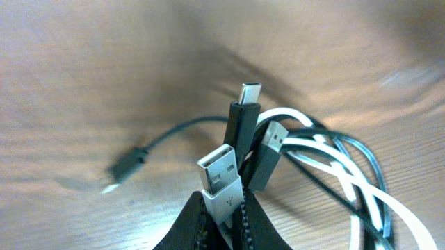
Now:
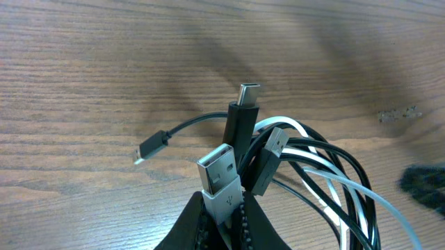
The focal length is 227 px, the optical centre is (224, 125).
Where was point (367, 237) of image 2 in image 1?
moved
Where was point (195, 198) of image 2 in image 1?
on the gripper
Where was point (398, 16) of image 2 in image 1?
out of view
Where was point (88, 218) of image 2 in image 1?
out of view
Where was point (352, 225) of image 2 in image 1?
moved
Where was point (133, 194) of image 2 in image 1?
[34, 210]
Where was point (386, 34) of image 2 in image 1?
out of view
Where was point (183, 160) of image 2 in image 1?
[108, 155]
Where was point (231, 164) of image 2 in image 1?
on the gripper
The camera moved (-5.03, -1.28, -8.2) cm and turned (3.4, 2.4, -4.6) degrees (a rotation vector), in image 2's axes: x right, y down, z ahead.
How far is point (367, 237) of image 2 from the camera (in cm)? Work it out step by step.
Same point in image 1: it moved, so can't triangulate
Depth ≈ 12.9 cm
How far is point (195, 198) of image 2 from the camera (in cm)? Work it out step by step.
Same point in image 1: it moves with the camera, so can't triangulate
Depth ≈ 8.5 cm
